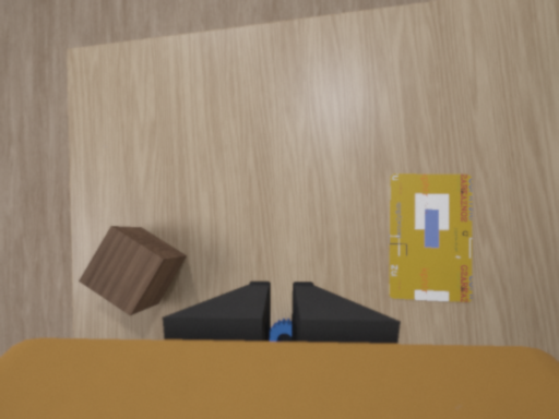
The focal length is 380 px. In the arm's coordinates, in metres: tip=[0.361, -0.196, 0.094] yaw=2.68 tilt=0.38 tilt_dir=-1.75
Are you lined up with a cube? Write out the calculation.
Cube: pixel (132, 268)
Spot straight below the gripper: (301, 271)
Gap right in the image: about -0.104 m
Gap up in the image: about 0.003 m
Image right, in the arm's axes = (cos(yaw), sin(yaw)) = (cos(2.68), sin(2.68)) = (-0.895, 0.445)
Image up, in the arm's axes = (-sin(yaw), cos(yaw)) = (-0.445, -0.895)
Move = gap right * image right + gap up * image up = -0.104 * (-0.895, 0.445) + 0.003 * (-0.445, -0.895) = (0.092, -0.049) m
Goal = tip + move = (0.361, -0.196) + (0.092, -0.049) = (0.453, -0.245) m
Distance to move = sqrt(0.092^2 + (-0.049)^2) = 0.104 m
Lined up (within 0.02 m)? 0.104 >= 0.02, so no
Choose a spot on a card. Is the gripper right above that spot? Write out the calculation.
Card: pixel (430, 237)
Spot straight below the gripper: (301, 271)
Gap right in the image: about 0.088 m
Gap up in the image: about 0.026 m
Image right, in the arm's axes = (cos(yaw), sin(yaw)) = (cos(2.68), sin(2.68)) = (-0.895, 0.445)
Image up, in the arm's axes = (-sin(yaw), cos(yaw)) = (-0.445, -0.895)
Move = gap right * image right + gap up * image up = 0.088 * (-0.895, 0.445) + 0.026 * (-0.445, -0.895) = (-0.090, 0.016) m
Goal = tip + move = (0.361, -0.196) + (-0.090, 0.016) = (0.271, -0.180) m
Distance to move = sqrt((-0.090)^2 + 0.016^2) = 0.091 m
Lined up (within 0.02 m)? 0.091 >= 0.02, so no
